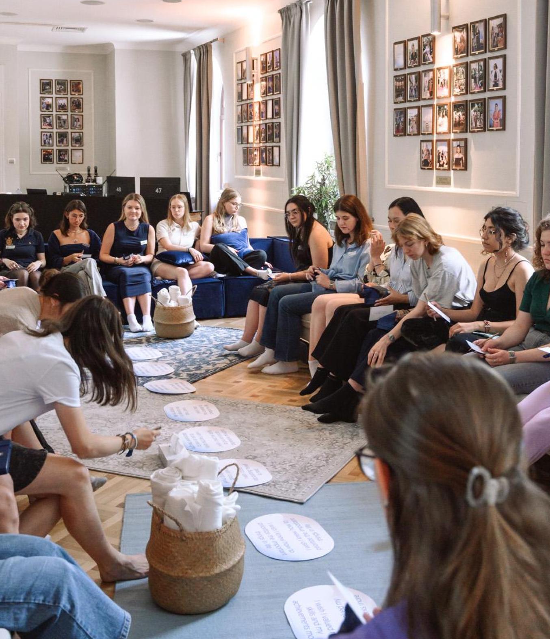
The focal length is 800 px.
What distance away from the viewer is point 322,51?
901cm

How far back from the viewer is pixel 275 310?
20.4 feet

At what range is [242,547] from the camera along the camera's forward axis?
2.82 meters

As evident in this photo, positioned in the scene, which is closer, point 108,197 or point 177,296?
point 177,296

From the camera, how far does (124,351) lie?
2845mm

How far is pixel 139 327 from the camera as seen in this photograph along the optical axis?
25.5 feet

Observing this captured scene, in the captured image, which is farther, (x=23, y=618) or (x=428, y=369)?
(x=23, y=618)

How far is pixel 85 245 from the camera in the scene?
8254 millimetres

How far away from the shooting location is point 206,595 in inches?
107

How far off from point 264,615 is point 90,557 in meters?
0.78

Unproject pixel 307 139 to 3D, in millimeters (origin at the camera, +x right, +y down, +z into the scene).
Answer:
(368, -2055, 9158)

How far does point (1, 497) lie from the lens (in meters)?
2.48

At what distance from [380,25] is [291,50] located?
5.76ft

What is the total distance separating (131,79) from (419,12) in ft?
25.8

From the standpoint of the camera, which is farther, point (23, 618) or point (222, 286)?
point (222, 286)

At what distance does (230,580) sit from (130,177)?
10621 millimetres

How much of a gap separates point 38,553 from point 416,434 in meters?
1.45

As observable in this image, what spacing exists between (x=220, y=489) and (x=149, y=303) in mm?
5522

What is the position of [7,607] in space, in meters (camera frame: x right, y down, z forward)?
(-0.60, 0.64, 1.77)

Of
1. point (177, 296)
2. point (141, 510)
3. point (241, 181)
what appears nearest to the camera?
point (141, 510)

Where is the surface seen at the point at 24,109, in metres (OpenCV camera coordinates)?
(-4.30, -3.62, 13.73)

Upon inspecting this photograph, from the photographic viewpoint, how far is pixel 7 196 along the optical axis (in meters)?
9.36

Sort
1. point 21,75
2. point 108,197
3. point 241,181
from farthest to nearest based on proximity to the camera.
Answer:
1. point 21,75
2. point 241,181
3. point 108,197
